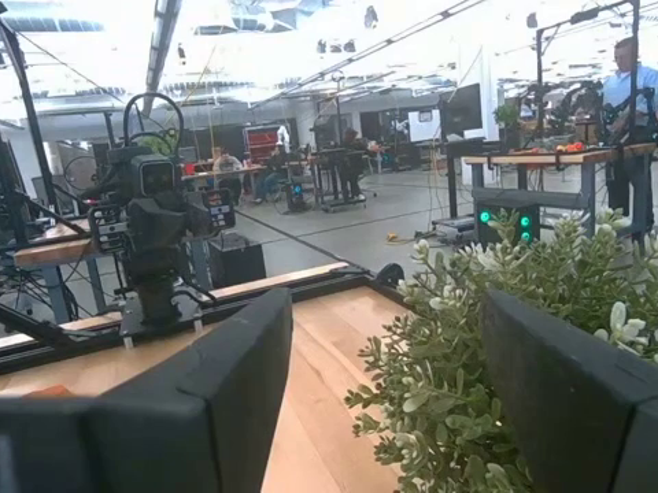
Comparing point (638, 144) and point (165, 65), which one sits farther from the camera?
point (165, 65)

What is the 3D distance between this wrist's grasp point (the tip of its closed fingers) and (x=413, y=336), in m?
0.110

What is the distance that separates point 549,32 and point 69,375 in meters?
4.490

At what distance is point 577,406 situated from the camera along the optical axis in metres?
0.067

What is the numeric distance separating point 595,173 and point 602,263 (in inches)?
131.07

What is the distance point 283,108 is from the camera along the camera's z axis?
5015 millimetres

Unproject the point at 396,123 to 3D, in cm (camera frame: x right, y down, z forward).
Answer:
(76.5, -138.1, 498.8)

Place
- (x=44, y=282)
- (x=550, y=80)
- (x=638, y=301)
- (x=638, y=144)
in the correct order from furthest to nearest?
(x=550, y=80) → (x=638, y=144) → (x=44, y=282) → (x=638, y=301)

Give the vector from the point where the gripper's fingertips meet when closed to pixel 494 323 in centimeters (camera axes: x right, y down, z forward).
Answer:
(2.2, -0.1, -1.3)

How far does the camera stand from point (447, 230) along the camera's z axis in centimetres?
417.0

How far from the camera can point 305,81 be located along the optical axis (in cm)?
498.8

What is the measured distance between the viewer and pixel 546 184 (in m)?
3.598

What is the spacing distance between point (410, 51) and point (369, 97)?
674 millimetres

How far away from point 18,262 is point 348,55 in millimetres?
4173

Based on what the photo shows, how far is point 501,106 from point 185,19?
10.895 ft

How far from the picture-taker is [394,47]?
193.60 inches

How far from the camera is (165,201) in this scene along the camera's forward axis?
23.72 inches

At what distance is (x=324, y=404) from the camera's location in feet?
1.550

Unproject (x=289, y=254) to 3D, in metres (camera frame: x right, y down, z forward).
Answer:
(-0.359, 0.068, 4.143)

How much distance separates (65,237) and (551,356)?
215.7cm

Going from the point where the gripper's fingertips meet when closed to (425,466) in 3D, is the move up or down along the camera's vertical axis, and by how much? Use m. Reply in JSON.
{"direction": "down", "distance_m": 0.076}

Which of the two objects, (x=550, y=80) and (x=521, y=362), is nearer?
(x=521, y=362)

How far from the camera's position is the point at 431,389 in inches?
6.95

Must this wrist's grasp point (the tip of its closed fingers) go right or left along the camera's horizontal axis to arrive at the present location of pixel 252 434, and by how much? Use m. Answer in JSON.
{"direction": "left", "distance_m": 0.027}

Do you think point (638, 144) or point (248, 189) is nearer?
point (638, 144)

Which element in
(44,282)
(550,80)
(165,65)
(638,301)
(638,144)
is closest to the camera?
(638,301)

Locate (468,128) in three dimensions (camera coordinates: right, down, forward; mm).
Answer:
(1288, -1097, 4077)
